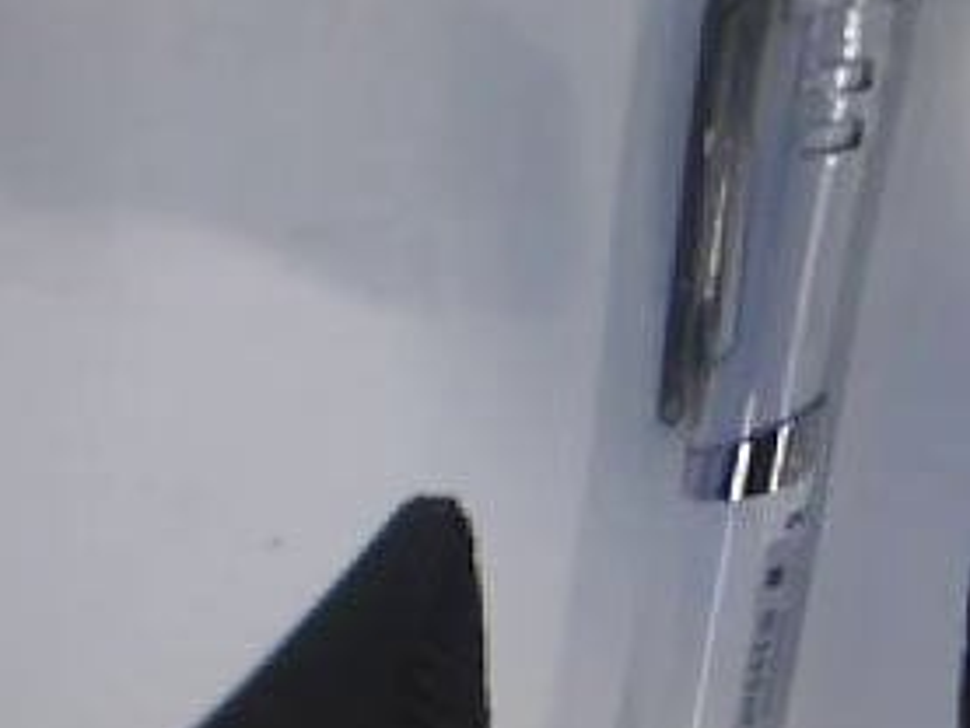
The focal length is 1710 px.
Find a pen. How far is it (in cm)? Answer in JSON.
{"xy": [803, 40], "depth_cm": 13.9}
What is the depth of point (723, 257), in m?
0.15
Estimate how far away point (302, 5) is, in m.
0.15
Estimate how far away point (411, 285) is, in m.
0.15
